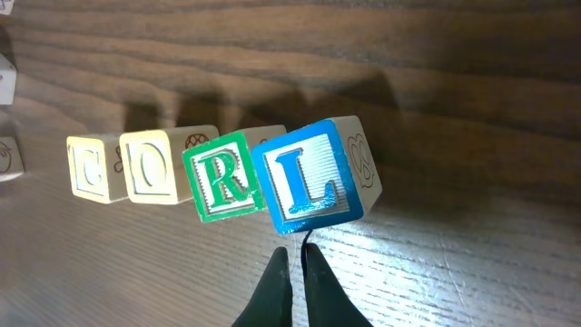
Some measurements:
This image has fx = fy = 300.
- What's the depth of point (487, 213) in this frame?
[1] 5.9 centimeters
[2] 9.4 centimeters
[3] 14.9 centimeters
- [2]
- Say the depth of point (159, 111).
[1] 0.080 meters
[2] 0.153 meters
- [2]
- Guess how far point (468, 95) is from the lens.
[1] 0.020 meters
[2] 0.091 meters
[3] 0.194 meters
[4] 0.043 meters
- [2]
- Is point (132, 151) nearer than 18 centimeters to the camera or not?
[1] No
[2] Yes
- [2]
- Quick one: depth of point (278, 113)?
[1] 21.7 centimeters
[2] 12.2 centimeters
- [2]
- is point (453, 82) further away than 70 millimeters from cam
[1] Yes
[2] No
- [1]
